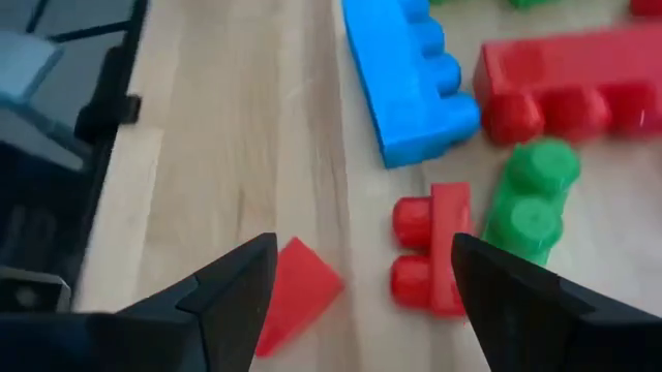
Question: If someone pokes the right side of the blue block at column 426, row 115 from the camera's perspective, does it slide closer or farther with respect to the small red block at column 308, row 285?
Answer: closer

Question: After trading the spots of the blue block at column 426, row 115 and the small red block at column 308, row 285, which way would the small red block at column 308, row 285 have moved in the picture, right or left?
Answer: right

